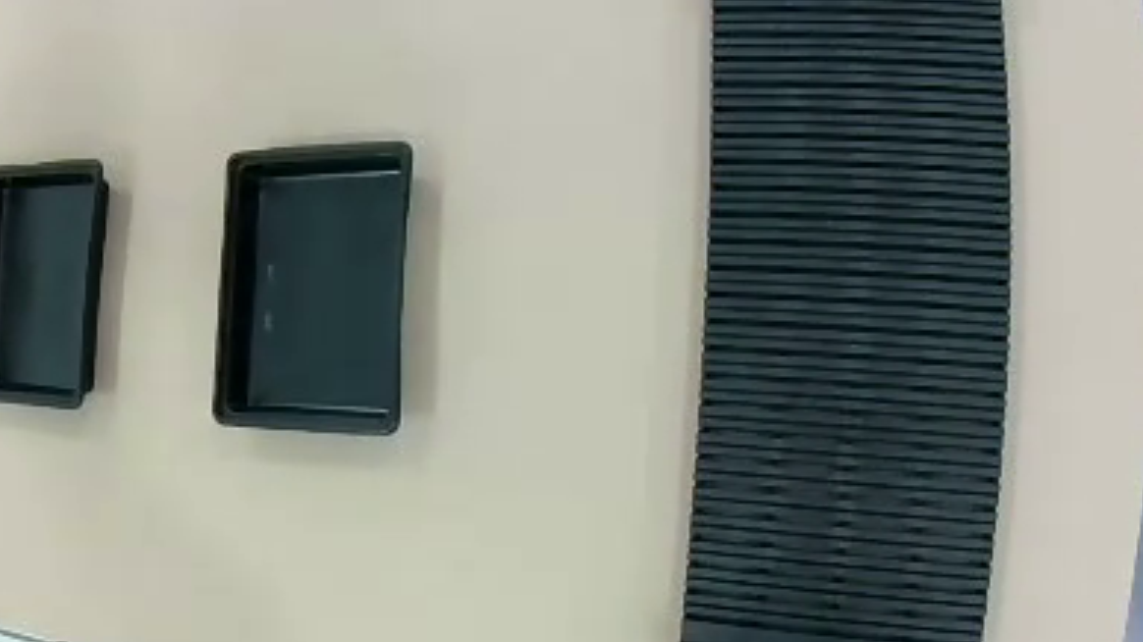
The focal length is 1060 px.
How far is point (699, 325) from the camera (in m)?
0.619
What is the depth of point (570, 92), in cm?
64.4
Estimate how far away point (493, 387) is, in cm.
67.1
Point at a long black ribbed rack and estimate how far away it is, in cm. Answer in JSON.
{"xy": [855, 319], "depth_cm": 56.3}
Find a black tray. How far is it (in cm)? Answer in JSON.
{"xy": [313, 213], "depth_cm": 71.6}
